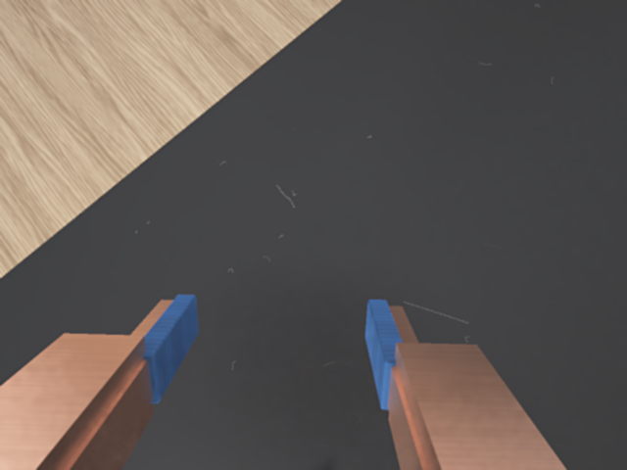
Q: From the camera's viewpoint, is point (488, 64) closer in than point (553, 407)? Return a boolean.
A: false
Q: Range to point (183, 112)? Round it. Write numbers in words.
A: forty-four inches
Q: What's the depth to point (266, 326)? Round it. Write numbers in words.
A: seven inches
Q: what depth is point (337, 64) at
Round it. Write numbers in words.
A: seven inches
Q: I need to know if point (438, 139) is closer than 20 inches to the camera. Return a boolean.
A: true
